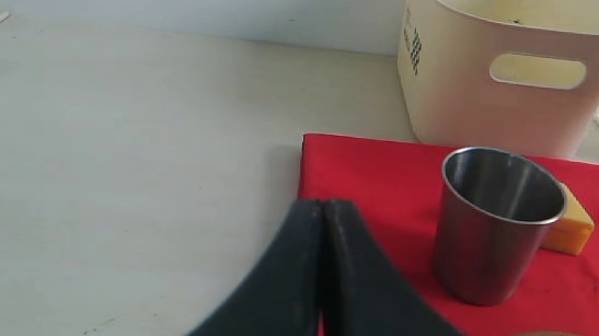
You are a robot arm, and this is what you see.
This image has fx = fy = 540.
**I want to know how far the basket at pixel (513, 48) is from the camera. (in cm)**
44 centimetres.

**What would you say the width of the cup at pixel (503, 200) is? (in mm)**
61 millimetres.

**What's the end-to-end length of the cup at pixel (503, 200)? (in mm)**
98 millimetres.

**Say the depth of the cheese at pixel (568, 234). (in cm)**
39 centimetres.

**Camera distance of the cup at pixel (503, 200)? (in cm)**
36 centimetres.

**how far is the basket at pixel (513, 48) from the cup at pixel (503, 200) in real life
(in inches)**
5 inches.

